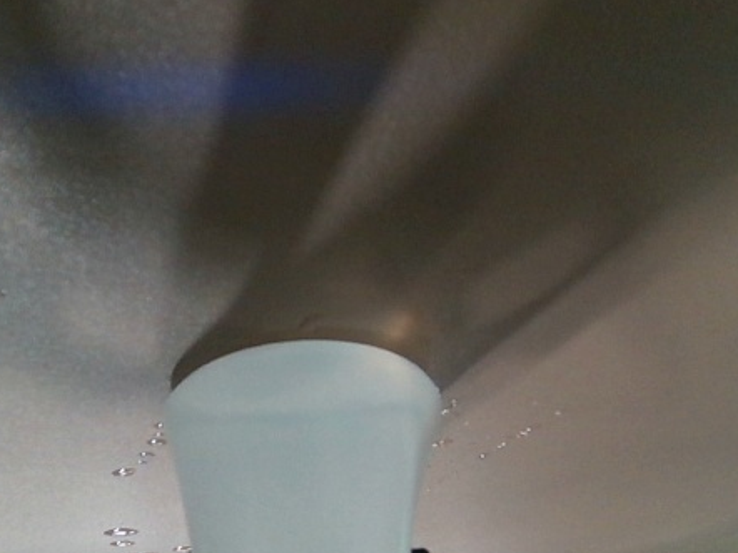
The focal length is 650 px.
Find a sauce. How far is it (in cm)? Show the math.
Location: (301, 505)
Edges: (191, 539), (409, 539)
Size in pixels = 409 − 191 = 218 px
True size ≈ 4.5 cm
Depth = focal length × true size / size in pixels = 650 × 4.5 / 218 = 13.4 cm
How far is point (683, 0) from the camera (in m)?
0.076
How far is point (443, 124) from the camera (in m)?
0.090
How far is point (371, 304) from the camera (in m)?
0.131
